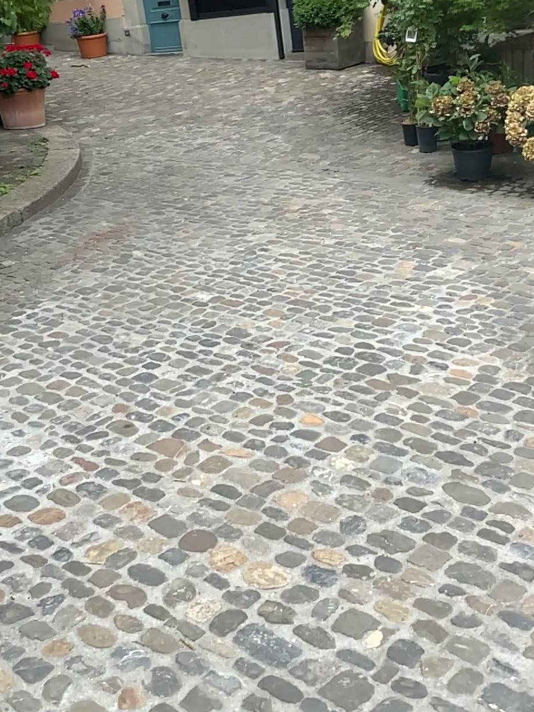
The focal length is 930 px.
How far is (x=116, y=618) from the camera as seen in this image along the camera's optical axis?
2.48m

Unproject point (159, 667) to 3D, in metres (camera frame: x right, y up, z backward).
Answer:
(-0.26, -0.74, -2.30)

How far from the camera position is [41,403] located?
3764mm

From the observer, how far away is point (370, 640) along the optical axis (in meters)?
2.32

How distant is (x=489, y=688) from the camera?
2.14 meters

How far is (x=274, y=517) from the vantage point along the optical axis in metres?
2.86

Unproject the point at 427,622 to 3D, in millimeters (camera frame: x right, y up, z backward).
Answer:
(397, -656, -2358)

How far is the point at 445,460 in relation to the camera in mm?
3077

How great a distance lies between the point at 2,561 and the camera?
2.76m

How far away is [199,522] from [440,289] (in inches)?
82.4

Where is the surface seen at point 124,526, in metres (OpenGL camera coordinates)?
(-0.43, -0.52, -2.88)

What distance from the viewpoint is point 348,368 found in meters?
3.80

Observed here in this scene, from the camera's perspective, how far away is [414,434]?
326 cm
